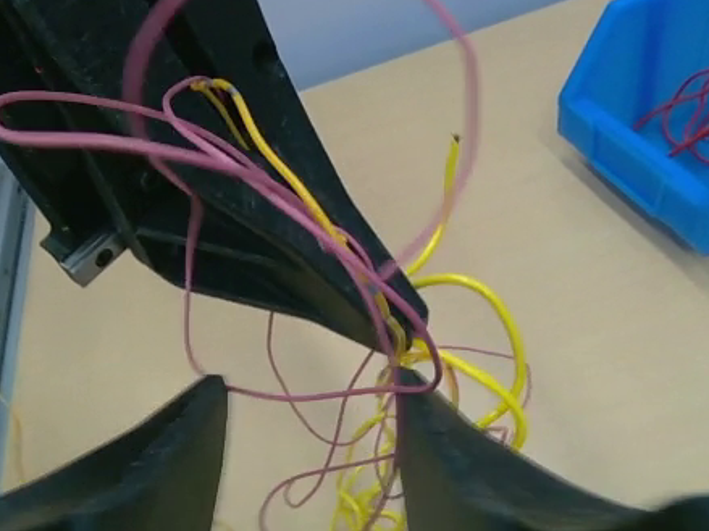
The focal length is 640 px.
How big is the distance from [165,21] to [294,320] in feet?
1.054

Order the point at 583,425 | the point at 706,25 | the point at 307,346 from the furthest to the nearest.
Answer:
1. the point at 706,25
2. the point at 307,346
3. the point at 583,425

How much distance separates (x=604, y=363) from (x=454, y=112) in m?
0.287

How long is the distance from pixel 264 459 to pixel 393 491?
81 millimetres

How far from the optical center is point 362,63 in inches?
28.16

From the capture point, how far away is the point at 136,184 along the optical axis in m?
0.170

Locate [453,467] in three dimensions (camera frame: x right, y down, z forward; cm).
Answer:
(1.4, 2.8, 8.8)

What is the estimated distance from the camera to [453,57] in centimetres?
64.1

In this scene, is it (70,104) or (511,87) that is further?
(511,87)

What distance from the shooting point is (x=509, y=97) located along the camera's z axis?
0.575 metres

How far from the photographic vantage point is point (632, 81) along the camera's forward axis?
1.553 feet

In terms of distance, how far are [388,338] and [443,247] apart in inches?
11.77

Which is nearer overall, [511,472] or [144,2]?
[511,472]

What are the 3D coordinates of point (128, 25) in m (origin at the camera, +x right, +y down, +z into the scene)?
(-0.047, -0.049, 0.132)

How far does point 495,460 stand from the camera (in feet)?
0.296

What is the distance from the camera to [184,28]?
142 millimetres

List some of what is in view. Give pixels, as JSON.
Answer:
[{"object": "red strand", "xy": [297, 397]}]

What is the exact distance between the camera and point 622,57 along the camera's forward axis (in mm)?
454
